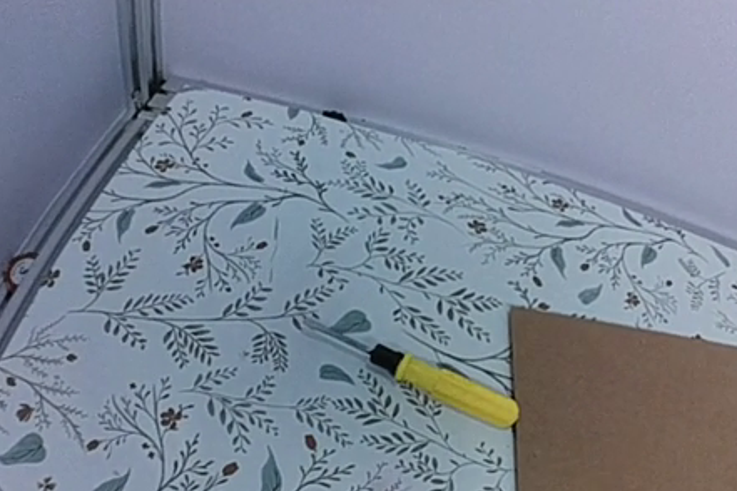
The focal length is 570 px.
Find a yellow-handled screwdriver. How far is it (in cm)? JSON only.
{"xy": [442, 383], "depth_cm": 35.1}
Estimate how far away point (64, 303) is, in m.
0.321
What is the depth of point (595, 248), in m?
0.484
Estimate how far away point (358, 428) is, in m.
0.334
